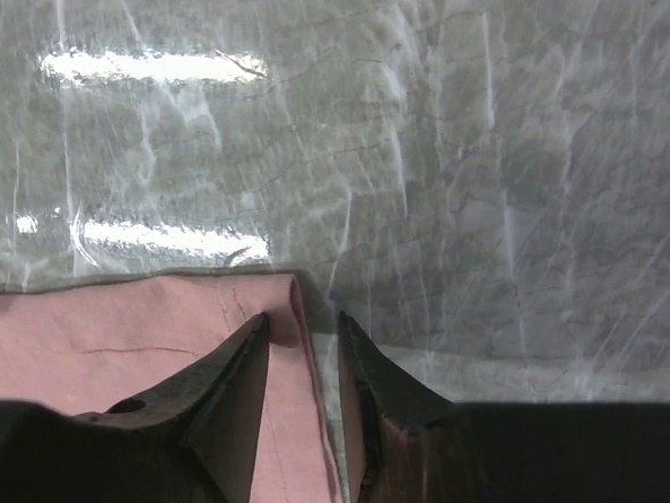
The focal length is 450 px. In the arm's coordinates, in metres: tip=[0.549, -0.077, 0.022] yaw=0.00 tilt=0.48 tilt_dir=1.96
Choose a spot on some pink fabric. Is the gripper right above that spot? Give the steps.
Pink fabric: pixel (74, 350)
Going straight down, the gripper lands at: (303, 319)
Error right in the image ≈ -0.094 m
Error up in the image ≈ -0.024 m
Image right, in the arm's axes = (cos(yaw), sin(yaw)) = (cos(0.00), sin(0.00)) = (1.000, 0.000)
Image up, in the arm's axes = (-sin(yaw), cos(yaw)) = (0.000, 1.000)
Move = error right * image right + error up * image up = -0.094 * (1.000, 0.000) + (-0.024) * (0.000, 1.000) = (-0.094, -0.024) m
New position = tip + move = (0.549, -0.077) + (-0.094, -0.024) = (0.455, -0.101) m
Length of the move = sqrt((-0.094)^2 + (-0.024)^2) = 0.097 m
Lined up (within 0.02 m)? 0.097 >= 0.02, so no
